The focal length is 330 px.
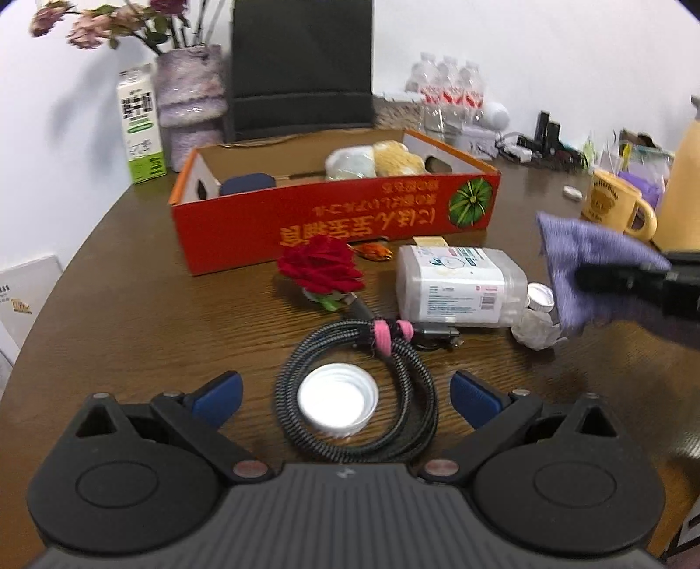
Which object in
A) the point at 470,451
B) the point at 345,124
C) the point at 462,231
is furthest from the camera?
the point at 345,124

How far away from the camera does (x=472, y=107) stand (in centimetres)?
63.7

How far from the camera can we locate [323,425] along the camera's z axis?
0.500 ft

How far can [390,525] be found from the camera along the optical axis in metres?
0.04

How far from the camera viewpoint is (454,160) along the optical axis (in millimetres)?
380

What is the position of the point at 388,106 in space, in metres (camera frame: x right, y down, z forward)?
(0.079, -0.359, 0.555)

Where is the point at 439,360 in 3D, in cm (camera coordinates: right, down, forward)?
(6.1, 4.4, 20.5)

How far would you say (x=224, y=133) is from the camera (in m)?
0.55

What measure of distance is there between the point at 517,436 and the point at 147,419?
107mm

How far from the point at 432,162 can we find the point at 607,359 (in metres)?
0.34

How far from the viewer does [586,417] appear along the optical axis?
7.3 cm

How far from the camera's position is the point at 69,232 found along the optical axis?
0.60 m

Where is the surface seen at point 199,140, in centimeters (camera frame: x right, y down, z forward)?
(-27.0, -27.8, 50.8)

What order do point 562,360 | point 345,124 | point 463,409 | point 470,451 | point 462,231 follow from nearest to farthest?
1. point 470,451
2. point 463,409
3. point 562,360
4. point 462,231
5. point 345,124

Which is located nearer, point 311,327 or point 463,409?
point 463,409

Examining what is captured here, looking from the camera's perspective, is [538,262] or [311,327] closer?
[311,327]

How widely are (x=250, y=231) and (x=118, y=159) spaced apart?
0.58m

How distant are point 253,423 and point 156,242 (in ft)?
0.87

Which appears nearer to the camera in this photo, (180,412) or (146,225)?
(180,412)

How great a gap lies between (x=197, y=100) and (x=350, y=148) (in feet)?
0.96

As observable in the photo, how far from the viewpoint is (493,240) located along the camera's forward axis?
1.095ft

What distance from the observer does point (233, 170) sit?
432 millimetres

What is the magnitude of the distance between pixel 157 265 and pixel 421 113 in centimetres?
55.6
